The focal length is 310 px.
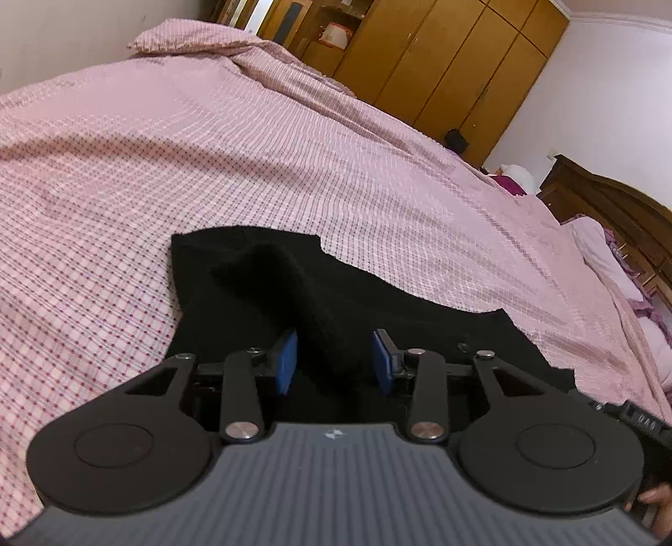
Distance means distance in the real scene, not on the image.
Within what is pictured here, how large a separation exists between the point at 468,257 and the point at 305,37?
9.555 feet

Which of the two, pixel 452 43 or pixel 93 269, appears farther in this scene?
pixel 452 43

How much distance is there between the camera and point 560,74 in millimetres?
1921

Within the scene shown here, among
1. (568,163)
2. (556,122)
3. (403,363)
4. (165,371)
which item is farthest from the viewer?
(556,122)

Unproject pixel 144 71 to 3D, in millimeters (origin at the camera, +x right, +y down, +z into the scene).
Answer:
(-403, -409, 479)

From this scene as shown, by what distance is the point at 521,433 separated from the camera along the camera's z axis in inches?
2.09

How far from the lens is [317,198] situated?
1.241 feet

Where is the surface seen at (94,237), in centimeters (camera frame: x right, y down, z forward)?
(-17.0, -2.0, 17.4)

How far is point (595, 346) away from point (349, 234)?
22.41 inches

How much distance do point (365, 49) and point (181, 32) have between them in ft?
6.75

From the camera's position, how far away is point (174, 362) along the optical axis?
0.09m

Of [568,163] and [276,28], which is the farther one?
[276,28]

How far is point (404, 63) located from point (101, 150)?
271.6cm

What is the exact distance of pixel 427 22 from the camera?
2010mm

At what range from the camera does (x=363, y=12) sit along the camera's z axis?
7.158 feet

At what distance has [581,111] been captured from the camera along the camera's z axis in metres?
1.68

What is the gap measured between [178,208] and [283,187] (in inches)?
5.60

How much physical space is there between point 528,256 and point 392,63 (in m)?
2.30

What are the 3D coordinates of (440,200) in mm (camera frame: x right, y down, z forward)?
(227, -142, 652)

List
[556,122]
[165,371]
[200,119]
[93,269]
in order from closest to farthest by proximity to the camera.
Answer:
[165,371] < [93,269] < [200,119] < [556,122]

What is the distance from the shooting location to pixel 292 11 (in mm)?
2277

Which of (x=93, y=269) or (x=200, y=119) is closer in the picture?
(x=93, y=269)

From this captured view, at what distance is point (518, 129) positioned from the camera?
2.40 m
